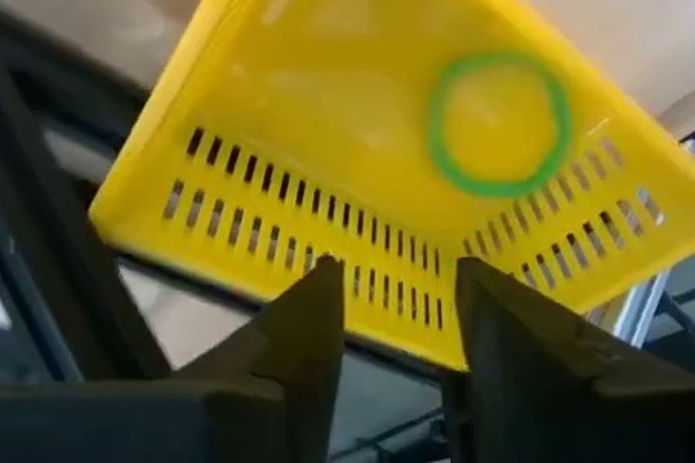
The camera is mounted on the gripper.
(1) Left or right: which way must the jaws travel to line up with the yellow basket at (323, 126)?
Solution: left
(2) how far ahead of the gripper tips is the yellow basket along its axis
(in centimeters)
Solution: 8.5
